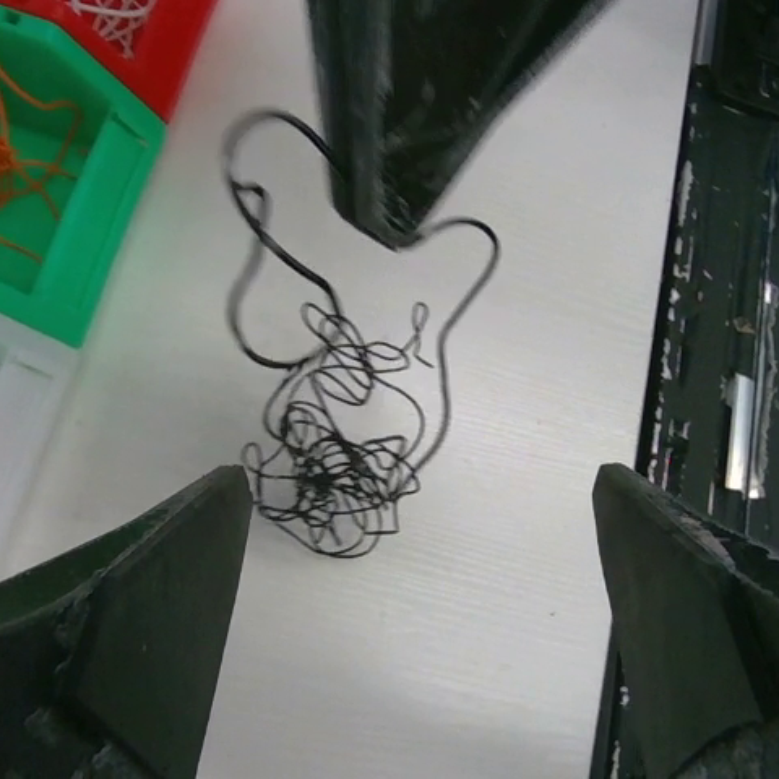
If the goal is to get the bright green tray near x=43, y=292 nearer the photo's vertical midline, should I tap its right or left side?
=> left
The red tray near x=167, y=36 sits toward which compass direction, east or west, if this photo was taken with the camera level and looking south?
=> east
